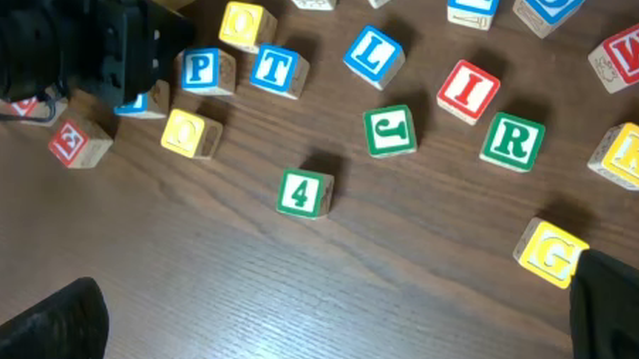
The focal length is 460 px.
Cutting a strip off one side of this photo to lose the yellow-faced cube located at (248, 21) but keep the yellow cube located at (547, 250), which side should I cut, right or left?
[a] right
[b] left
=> b
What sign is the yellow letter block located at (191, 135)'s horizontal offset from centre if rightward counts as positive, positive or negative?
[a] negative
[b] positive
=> a
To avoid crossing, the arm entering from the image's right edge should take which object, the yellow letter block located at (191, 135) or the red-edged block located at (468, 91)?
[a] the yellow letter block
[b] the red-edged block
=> b
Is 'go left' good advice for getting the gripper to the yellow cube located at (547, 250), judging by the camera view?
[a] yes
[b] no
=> b
